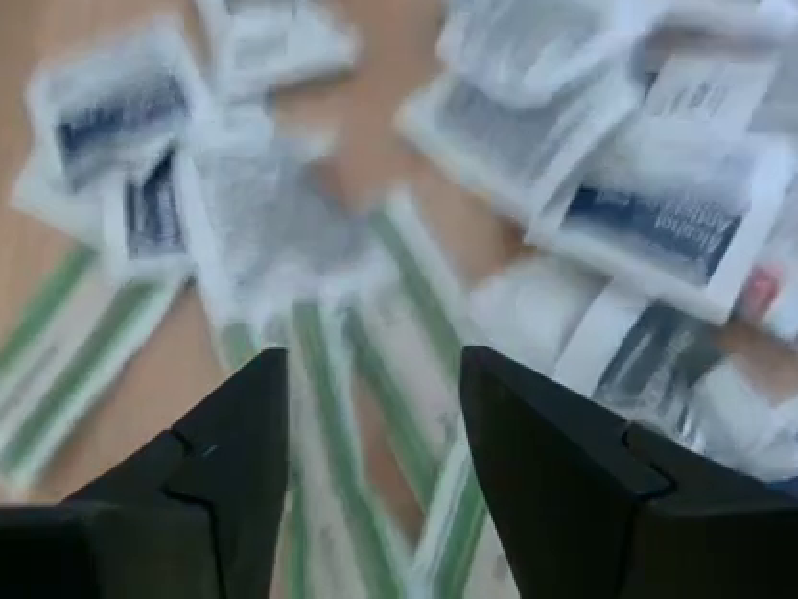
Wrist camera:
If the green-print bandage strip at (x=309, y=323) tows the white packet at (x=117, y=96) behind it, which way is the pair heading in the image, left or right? Right.
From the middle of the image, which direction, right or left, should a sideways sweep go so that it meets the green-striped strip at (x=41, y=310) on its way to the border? Left.
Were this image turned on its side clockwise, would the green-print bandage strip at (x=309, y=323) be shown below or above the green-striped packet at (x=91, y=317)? Below.
